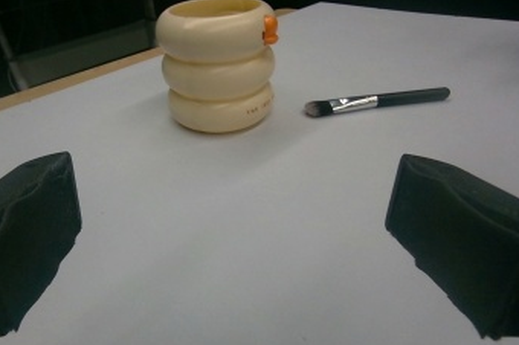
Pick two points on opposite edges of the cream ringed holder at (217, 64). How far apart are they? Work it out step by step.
Actual span ~ 9.6 cm
Edges: (162, 65), (274, 65)
Span in the image = 274 - 162 = 112 px
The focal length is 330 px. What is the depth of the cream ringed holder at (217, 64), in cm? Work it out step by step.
Depth = focal length * actual span / span in the image = 330 * 9.6 / 112 = 28.3 cm
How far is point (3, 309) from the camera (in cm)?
6.3
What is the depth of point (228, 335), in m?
0.160
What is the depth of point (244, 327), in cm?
16.2
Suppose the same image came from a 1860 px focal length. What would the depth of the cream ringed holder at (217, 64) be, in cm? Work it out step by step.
Depth = focal length * actual span / span in the image = 1860 * 9.6 / 112 = 159.4 cm
